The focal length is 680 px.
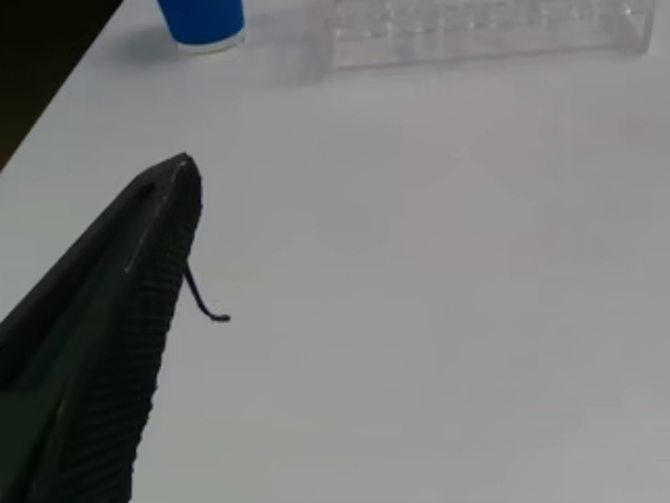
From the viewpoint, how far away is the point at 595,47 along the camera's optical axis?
0.46m

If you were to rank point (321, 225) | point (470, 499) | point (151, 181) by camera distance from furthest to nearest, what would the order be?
point (321, 225) > point (470, 499) > point (151, 181)

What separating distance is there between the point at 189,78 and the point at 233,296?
232mm

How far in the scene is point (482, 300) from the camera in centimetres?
31.4

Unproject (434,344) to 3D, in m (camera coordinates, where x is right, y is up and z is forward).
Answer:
(0.045, -0.041, 0.301)

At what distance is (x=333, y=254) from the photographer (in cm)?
35.1

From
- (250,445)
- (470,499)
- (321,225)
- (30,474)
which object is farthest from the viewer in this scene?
(321,225)

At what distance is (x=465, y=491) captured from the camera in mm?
252

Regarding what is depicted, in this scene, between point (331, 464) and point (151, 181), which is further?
point (331, 464)

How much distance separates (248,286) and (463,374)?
118 mm

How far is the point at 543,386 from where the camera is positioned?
0.28 metres

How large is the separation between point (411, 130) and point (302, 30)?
0.582 ft

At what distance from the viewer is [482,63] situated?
46.6 cm

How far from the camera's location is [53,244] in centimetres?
38.9

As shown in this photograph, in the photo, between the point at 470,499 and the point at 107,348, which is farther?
the point at 470,499

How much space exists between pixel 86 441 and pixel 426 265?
267 mm

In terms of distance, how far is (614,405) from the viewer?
266 mm

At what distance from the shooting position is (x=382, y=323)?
0.31 meters

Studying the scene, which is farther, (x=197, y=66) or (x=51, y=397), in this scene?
(x=197, y=66)

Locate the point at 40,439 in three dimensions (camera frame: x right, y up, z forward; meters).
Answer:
(-0.029, -0.019, 0.071)

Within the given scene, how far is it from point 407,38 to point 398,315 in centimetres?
23.5

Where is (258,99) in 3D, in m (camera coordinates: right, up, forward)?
(-0.053, 0.106, 0.473)

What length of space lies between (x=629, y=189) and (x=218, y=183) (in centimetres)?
23.4
